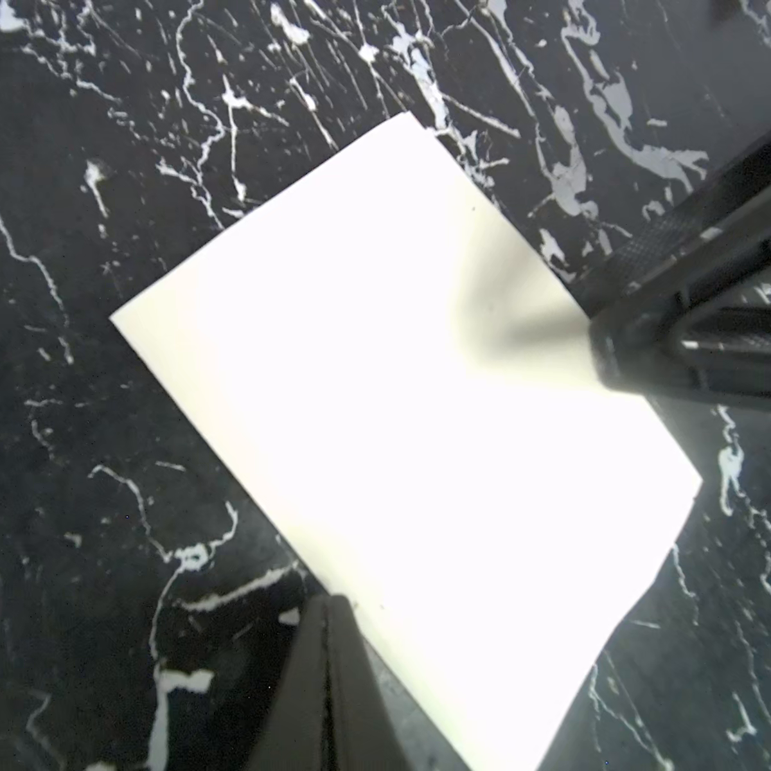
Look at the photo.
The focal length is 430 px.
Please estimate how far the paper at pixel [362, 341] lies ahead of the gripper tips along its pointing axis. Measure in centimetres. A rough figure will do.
It's 4 centimetres.
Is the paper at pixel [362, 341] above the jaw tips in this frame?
Yes.
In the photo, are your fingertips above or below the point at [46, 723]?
In the photo, the fingertips are above the point at [46, 723].
